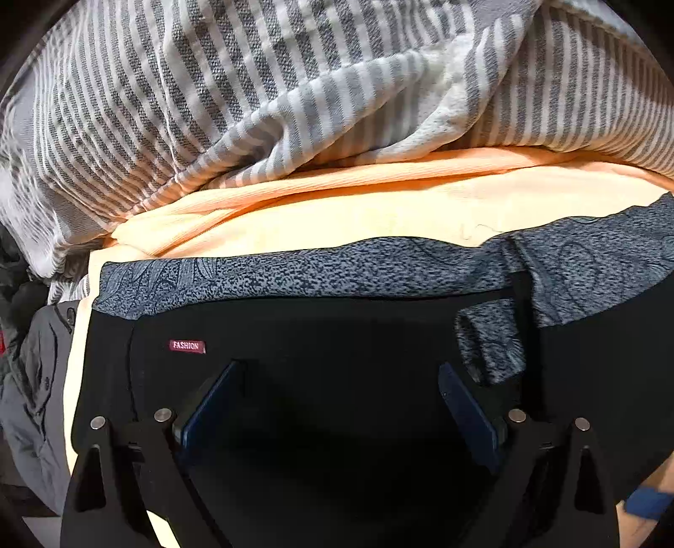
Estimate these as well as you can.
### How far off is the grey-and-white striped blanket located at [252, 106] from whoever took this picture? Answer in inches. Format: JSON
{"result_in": 4.8}

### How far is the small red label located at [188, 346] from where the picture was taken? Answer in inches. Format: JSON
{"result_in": 4.6}

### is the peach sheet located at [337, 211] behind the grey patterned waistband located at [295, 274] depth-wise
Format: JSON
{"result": true}

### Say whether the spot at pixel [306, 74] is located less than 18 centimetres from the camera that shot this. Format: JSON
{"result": true}

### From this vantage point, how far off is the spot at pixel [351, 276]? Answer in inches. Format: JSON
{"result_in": 4.8}

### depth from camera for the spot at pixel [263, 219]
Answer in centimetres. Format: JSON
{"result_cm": 18.3}

